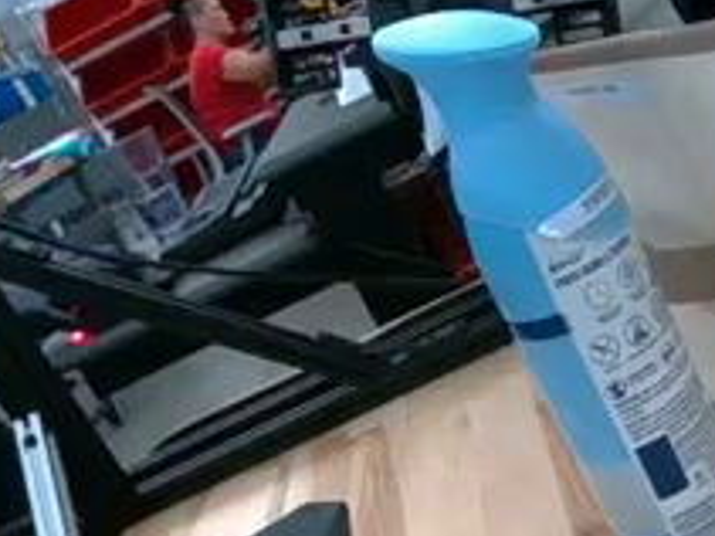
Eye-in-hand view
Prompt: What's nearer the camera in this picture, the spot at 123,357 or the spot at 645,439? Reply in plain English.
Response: For the spot at 123,357 versus the spot at 645,439, closer to the camera is the spot at 645,439.

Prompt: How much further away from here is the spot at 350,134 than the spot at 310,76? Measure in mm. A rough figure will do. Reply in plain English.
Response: From the viewpoint, the spot at 350,134 is farther than the spot at 310,76 by approximately 522 millimeters.

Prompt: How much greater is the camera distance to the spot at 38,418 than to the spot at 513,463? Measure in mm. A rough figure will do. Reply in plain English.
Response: The depth gap between the spot at 513,463 and the farther spot at 38,418 is 193 millimeters.

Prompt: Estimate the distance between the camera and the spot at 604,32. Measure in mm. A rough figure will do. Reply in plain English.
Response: The distance from the camera to the spot at 604,32 is 580 millimeters.

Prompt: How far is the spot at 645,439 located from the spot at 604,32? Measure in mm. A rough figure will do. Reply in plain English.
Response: Going straight from the spot at 645,439 to the spot at 604,32 covers 260 millimeters.

